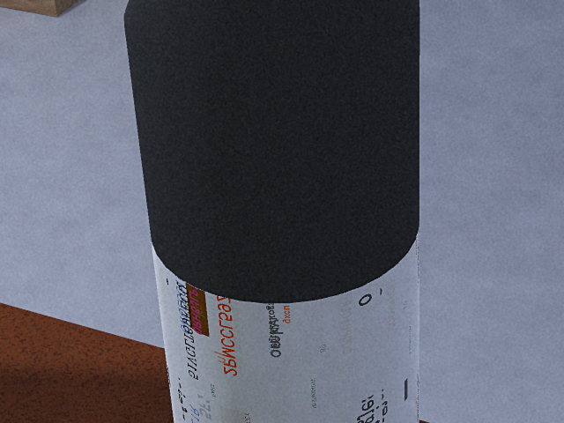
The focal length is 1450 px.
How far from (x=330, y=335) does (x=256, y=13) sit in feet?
0.36

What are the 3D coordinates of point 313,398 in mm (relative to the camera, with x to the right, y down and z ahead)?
(10, 60, 462)

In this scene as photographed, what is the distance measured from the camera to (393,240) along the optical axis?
445 mm

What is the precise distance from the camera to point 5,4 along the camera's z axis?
2.39 metres

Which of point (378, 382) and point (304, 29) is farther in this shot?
point (378, 382)

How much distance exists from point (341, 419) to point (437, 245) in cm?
133.4

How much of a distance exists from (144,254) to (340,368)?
136.5cm

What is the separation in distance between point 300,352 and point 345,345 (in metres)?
0.01

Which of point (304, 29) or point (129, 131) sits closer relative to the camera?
point (304, 29)

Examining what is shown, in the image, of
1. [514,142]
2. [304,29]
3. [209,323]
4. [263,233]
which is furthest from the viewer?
[514,142]

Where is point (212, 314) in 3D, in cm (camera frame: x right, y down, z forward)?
(-2.1, 3.2, 44.9)

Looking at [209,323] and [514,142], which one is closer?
[209,323]

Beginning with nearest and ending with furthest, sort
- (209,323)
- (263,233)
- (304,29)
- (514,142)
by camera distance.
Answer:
(304,29) → (263,233) → (209,323) → (514,142)

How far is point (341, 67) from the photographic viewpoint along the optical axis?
0.40 metres

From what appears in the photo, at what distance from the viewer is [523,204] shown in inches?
73.10

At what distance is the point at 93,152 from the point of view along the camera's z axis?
201.2cm

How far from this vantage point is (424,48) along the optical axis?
221.3 centimetres

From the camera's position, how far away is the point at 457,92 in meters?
2.10

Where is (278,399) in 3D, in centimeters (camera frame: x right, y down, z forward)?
(-0.1, 6.0, 46.1)

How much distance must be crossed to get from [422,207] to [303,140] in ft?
4.81

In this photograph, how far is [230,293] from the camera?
44.1 cm

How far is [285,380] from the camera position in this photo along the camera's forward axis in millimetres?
456

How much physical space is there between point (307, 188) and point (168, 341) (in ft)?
0.31
